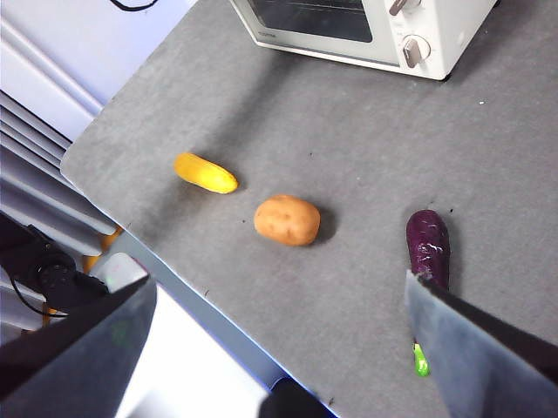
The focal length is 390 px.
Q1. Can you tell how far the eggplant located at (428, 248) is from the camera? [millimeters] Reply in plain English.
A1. Looking through the camera, the eggplant located at (428, 248) is about 401 mm away.

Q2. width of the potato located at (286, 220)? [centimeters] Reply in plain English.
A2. The potato located at (286, 220) is roughly 6.0 cm across.

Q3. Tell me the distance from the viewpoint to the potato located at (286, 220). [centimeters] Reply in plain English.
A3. From where the picture was taken, the potato located at (286, 220) is about 47.5 cm away.

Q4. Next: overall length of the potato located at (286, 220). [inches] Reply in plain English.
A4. The longest visible dimension of the potato located at (286, 220) is 3.3 in.

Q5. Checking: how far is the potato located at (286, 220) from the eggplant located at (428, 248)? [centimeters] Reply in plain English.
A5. The actual distance between the potato located at (286, 220) and the eggplant located at (428, 248) is close to 16.4 cm.

